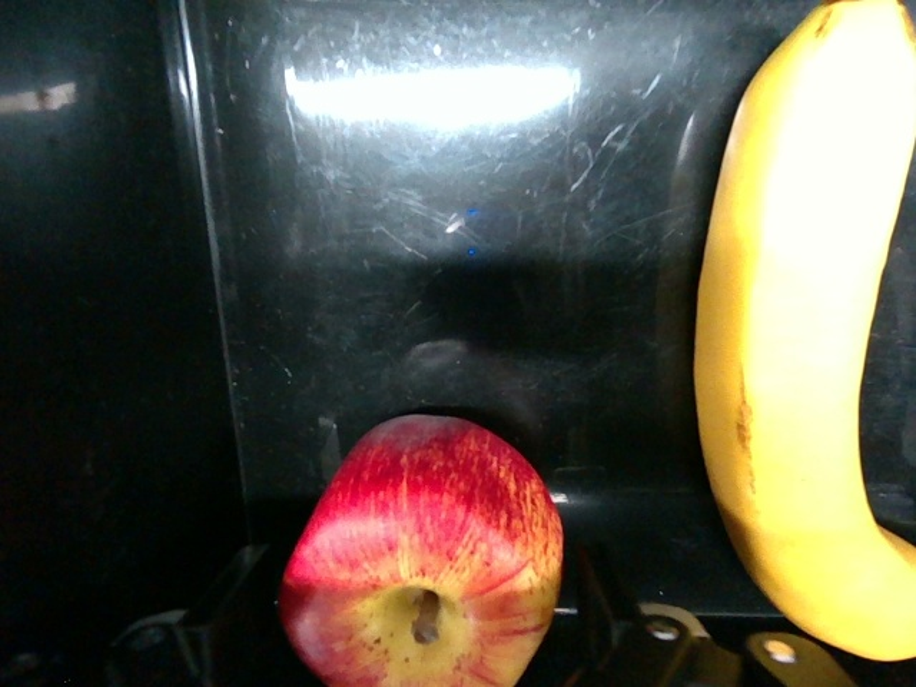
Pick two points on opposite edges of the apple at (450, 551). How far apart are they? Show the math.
Actual span: about 6.0 cm
Edges: (294, 551), (561, 551)
Span in pixels = 561 - 294 = 267 px
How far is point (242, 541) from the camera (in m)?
0.187
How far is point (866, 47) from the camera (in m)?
0.114
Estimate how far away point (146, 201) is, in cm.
13.7
